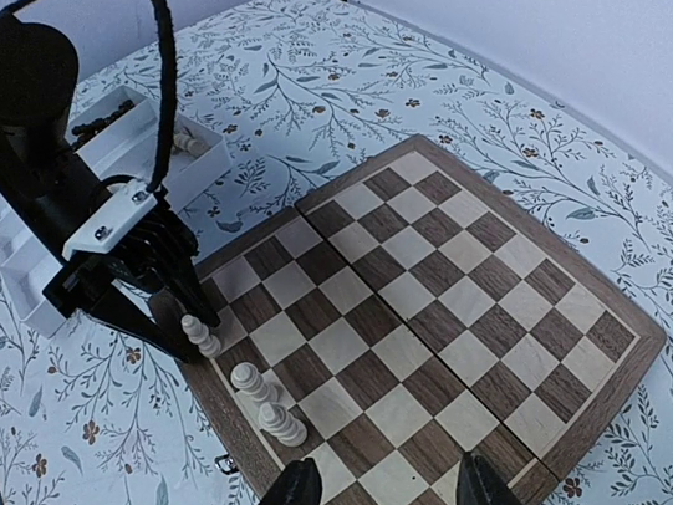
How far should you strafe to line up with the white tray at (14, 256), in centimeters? 37 centimeters to the left, approximately.
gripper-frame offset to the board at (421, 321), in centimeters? It's 3 centimeters to the right, 7 centimeters down and 17 centimeters forward.
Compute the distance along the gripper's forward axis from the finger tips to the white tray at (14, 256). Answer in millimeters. 232 millimeters in the pointing direction.
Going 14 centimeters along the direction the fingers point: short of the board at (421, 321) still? Yes
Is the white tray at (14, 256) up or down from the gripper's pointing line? Go down.
